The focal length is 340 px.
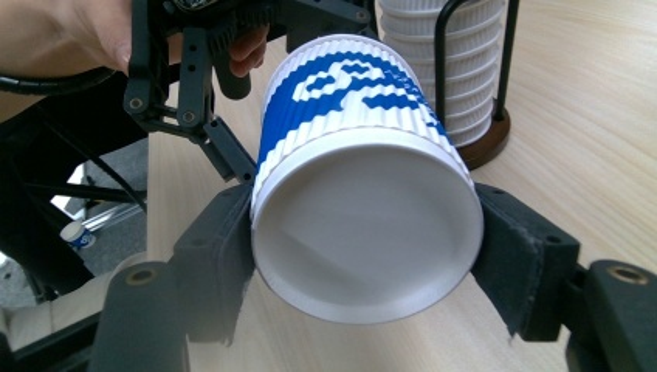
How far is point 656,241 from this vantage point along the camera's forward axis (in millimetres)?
195

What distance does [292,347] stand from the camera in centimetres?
20.3

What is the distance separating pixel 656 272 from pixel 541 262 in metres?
0.184

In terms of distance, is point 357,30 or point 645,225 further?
point 645,225

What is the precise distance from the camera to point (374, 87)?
8.4 centimetres

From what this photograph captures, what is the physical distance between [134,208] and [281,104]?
1408 millimetres

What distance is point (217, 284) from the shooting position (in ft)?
0.217

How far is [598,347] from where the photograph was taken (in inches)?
2.41

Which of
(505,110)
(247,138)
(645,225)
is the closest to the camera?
(645,225)

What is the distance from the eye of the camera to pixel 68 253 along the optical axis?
1.526 ft

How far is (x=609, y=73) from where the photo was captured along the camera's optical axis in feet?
0.969

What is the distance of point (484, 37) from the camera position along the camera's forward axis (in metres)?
0.206

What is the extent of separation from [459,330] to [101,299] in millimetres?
337

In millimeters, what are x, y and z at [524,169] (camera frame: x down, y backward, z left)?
(-12, -249, -146)

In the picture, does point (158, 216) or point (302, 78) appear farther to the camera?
point (158, 216)

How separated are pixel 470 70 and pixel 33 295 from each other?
1509mm

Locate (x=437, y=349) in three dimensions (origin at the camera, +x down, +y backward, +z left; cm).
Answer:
(9.0, -18.5, -6.1)
